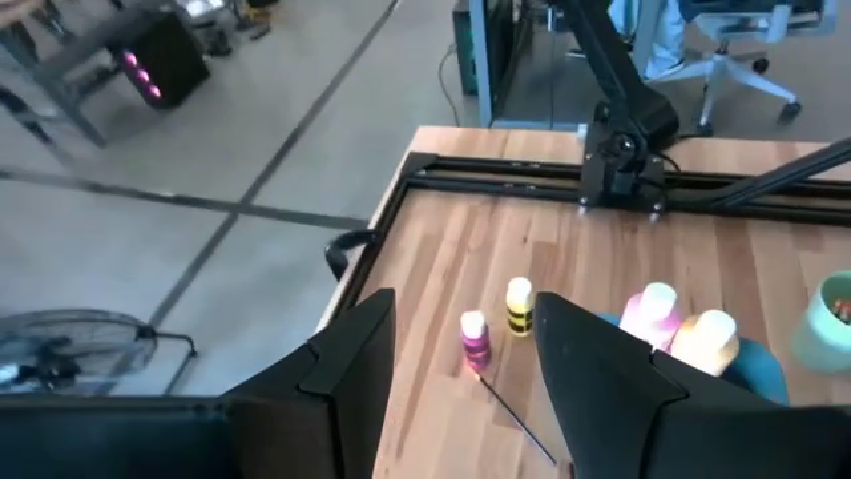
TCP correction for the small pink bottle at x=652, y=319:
20.3 cm to the right / 15.4 cm down
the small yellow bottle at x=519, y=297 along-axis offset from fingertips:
36.7 cm
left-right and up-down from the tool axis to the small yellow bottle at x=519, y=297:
9.7 cm to the right / 18.2 cm down
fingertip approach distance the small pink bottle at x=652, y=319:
26.5 cm
